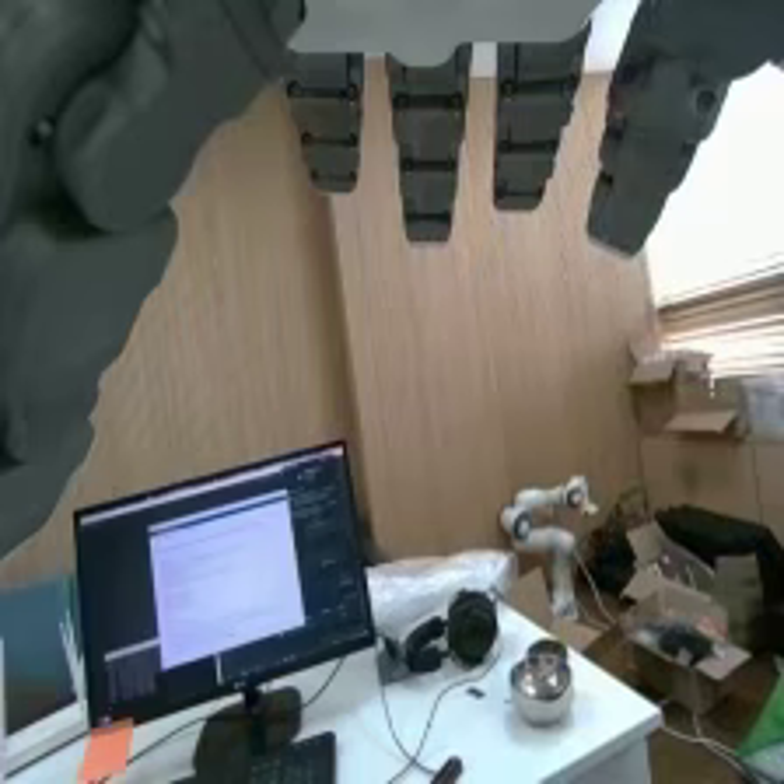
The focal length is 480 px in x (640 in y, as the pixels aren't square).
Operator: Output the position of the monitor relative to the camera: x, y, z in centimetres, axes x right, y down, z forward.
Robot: -37.7, 29.5, 93.5
